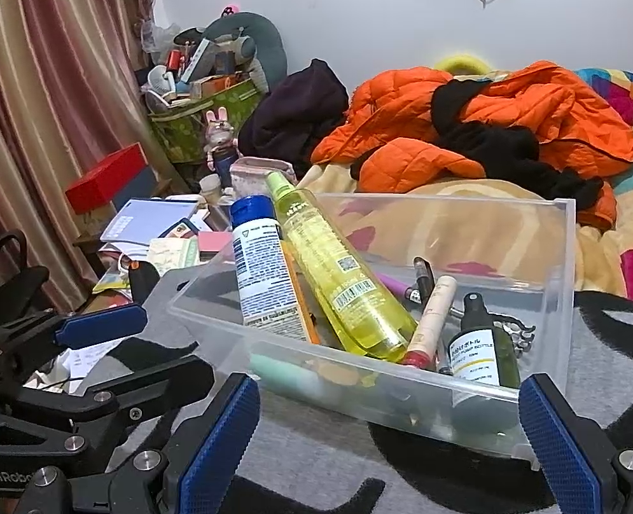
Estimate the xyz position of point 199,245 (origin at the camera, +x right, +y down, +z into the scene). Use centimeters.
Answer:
(-26.9, -2.8, 87.4)

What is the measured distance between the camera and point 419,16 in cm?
145.4

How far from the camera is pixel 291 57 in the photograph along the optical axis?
182.1 cm

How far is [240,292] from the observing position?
293 millimetres

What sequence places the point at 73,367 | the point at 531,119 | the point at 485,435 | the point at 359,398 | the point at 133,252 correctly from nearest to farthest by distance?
the point at 485,435
the point at 359,398
the point at 531,119
the point at 73,367
the point at 133,252

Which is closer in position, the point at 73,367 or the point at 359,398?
the point at 359,398

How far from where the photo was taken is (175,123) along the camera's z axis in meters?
1.832

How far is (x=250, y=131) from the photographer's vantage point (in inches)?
42.43

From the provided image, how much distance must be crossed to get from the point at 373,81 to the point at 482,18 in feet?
3.149

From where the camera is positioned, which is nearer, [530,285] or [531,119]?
[530,285]

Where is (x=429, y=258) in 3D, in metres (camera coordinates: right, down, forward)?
(0.092, 0.001, 0.312)

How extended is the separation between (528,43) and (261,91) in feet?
4.088

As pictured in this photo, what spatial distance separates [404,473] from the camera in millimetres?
194

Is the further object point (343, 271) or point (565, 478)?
point (343, 271)

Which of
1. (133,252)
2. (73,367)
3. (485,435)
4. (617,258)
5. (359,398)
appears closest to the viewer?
(485,435)

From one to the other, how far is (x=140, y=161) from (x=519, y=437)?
133.1cm

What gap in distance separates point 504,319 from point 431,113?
0.567m

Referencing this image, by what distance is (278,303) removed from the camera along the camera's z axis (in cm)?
28.2

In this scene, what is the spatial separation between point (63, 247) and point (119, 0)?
1.312m

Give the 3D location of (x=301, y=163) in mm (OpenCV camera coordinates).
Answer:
(-47, -259, 1077)

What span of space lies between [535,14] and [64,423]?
71.45 inches

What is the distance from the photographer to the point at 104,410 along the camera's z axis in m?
0.109

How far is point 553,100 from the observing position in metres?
0.591
